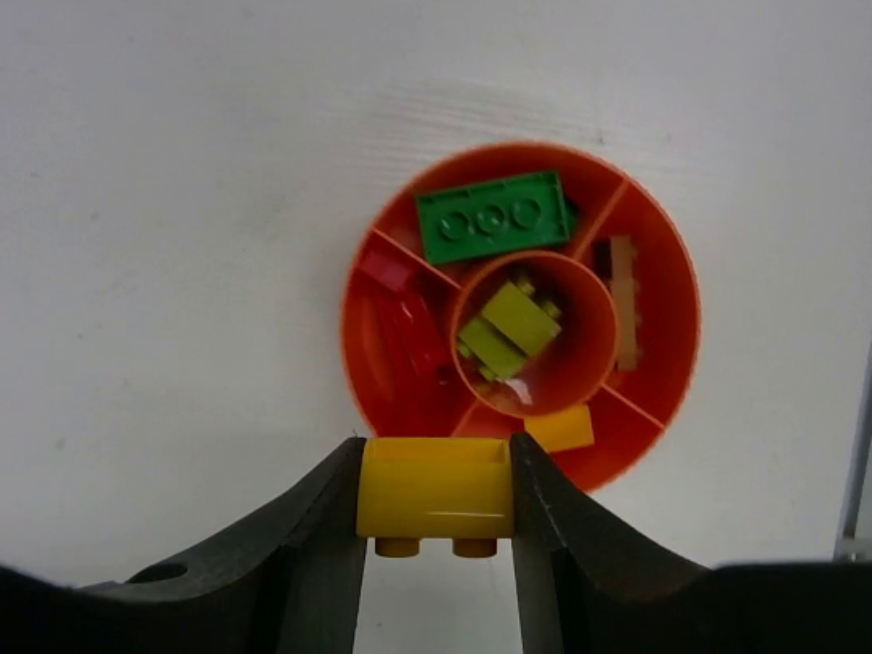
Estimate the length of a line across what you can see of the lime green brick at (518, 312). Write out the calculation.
Actual size ≈ 3.1 cm
Edges: (497, 293), (549, 341)
Apparent size = √((549 − 497)² + (341 − 293)²) = 71 px
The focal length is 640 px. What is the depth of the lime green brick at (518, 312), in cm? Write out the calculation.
Distance from the camera = focal length × actual size ÷ apparent size = 640 × 3.1 ÷ 71 = 27.9 cm
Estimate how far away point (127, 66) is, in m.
0.32
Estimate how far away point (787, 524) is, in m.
0.38
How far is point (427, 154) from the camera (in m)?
0.34
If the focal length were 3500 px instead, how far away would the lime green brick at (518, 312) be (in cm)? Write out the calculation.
Distance from the camera = focal length × actual size ÷ apparent size = 3500 × 3.1 ÷ 71 = 152.8 cm
